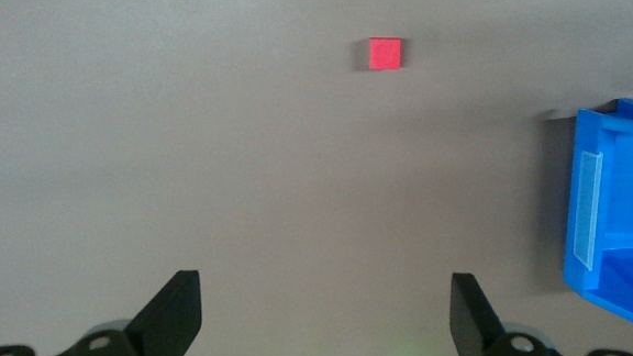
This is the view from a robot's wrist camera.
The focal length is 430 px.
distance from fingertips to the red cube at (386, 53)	37.0 centimeters.
